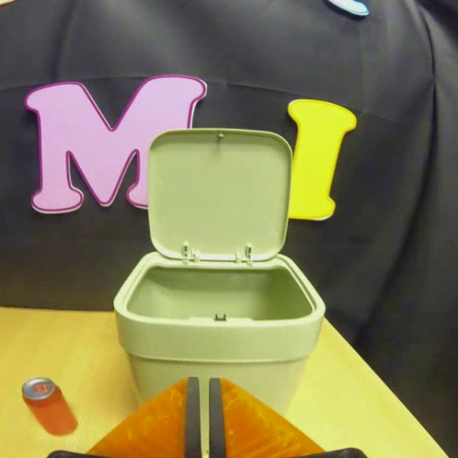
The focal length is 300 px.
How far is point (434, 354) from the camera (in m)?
0.581
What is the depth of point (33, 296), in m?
0.688
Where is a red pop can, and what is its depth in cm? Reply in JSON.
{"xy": [42, 397], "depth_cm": 31.6}
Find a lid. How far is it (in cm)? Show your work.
Position in the image: (219, 170)
Endpoints: (148, 194), (289, 194)
Size in pixels = 289 − 148 = 141 px
Actual size ≈ 18.7 cm
Depth = focal length × actual size / size in pixels = 300 × 18.7 / 141 = 39.8 cm
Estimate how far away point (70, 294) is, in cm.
69.1
